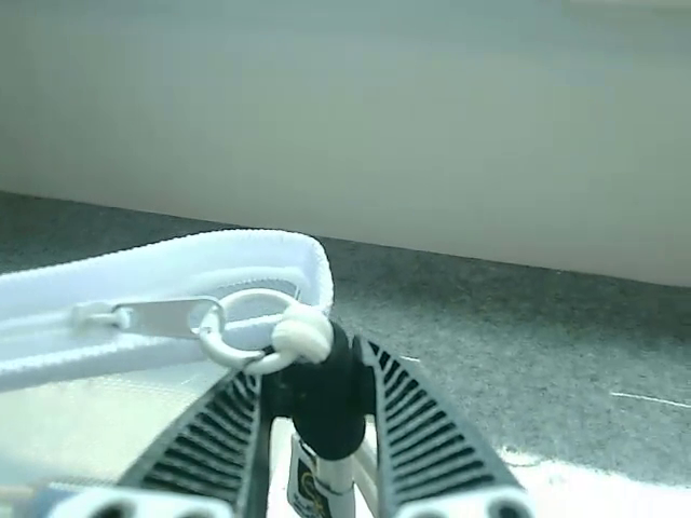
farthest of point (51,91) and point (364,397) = point (51,91)
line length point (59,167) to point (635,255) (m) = 0.660
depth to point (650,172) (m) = 0.465
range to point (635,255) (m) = 0.516
